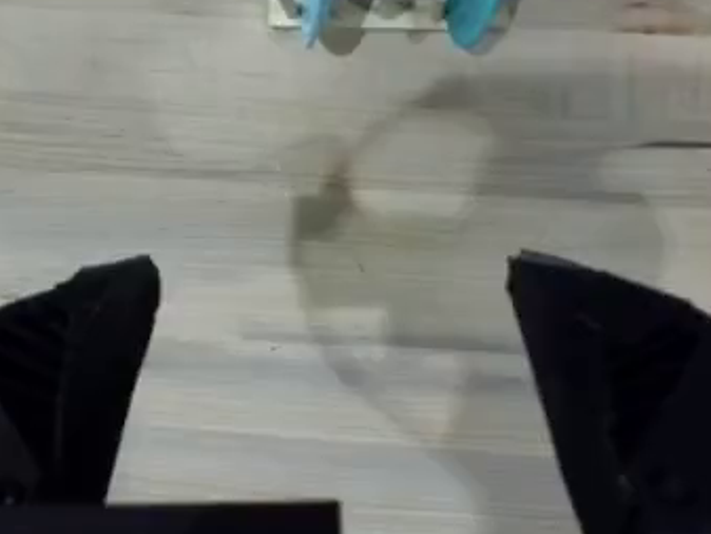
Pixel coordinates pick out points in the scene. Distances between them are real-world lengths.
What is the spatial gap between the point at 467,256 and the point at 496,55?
111mm

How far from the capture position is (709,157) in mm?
420

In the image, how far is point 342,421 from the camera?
0.45m

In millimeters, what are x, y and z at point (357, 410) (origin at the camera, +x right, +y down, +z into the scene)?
(1, 81, 447)

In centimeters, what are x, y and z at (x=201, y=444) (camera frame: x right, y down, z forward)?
(-9.0, 10.3, 45.3)

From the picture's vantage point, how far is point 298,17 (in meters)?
0.40

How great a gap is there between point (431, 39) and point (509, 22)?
43 millimetres

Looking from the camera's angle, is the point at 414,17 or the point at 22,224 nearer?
the point at 414,17

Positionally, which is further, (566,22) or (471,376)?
(471,376)

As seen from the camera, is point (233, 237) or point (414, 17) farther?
point (233, 237)

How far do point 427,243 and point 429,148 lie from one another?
0.173 ft

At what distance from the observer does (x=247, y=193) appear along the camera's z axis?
1.410ft

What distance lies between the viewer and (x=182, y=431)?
1.483 ft

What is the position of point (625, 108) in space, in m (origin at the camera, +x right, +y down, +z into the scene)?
(0.145, -0.086, 0.417)

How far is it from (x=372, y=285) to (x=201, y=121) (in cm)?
13.3

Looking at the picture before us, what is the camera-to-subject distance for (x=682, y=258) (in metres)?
0.43

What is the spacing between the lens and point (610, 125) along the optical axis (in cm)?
41.8

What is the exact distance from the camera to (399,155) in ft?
1.39

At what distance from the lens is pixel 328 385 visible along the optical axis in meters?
0.45

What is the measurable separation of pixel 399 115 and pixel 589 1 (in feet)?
0.38

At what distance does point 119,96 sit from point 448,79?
7.21 inches
